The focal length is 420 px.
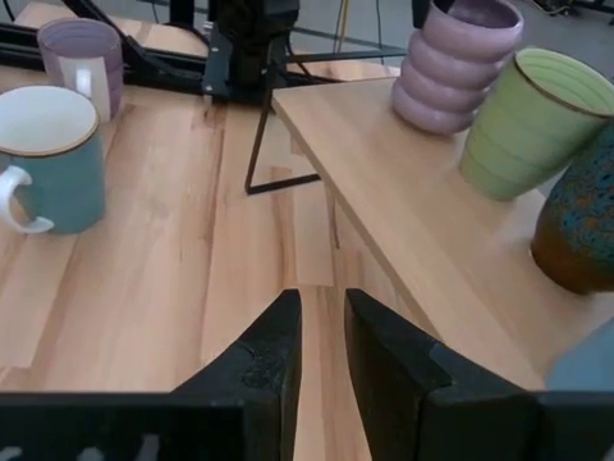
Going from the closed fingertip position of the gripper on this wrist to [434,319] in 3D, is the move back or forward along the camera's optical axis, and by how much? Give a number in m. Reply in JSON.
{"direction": "forward", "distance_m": 0.172}

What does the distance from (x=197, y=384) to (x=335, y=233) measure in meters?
0.45

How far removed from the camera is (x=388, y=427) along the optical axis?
7.4 centimetres

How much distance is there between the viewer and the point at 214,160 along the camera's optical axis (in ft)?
1.74

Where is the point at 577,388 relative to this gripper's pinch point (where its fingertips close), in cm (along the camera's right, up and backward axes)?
(15.0, -7.2, -13.4)

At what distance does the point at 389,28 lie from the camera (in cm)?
292.4

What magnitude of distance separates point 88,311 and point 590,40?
165.72 inches

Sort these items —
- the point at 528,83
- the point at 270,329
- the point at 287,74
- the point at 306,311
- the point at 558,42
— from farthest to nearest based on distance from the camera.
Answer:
1. the point at 558,42
2. the point at 287,74
3. the point at 306,311
4. the point at 528,83
5. the point at 270,329

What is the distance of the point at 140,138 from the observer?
521mm

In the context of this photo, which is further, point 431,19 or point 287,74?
point 287,74

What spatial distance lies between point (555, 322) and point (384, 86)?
0.28 meters

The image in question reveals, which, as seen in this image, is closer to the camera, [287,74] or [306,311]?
[306,311]

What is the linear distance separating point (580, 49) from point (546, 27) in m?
0.33

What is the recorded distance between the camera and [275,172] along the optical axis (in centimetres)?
54.1

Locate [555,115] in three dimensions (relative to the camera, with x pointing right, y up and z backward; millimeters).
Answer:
(171, 79, -293)

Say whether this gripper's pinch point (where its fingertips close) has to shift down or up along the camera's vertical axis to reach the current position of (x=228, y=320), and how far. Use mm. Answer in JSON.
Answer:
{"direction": "down", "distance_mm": 69}

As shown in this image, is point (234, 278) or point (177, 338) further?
point (234, 278)

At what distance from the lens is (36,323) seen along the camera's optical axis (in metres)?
0.35

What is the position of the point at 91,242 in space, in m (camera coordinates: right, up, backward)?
(-0.223, -0.012, -0.415)

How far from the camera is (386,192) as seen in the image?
1.140 feet

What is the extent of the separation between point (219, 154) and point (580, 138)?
0.39 metres

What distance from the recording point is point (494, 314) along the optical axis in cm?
29.6

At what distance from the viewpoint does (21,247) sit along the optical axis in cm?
39.2

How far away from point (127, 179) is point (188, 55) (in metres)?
0.26

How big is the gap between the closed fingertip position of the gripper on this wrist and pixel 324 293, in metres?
0.34

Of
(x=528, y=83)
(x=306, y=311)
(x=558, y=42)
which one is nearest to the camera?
(x=528, y=83)

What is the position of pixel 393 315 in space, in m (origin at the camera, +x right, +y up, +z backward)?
(0.018, -0.018, -0.089)
